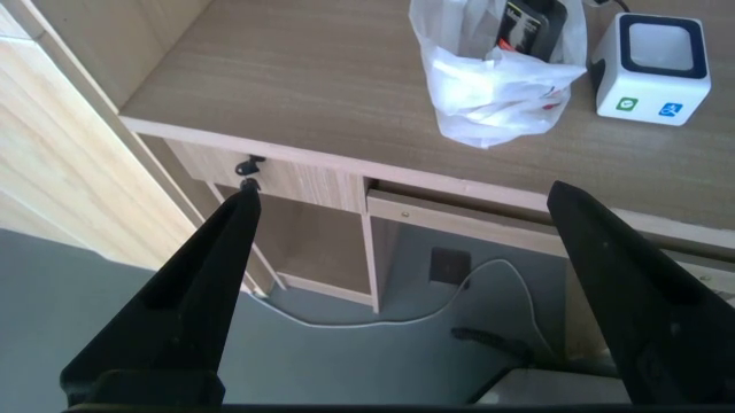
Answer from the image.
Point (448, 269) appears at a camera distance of 1118 millimetres.
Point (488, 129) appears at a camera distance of 399 millimetres.
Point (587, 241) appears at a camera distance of 107 millimetres.
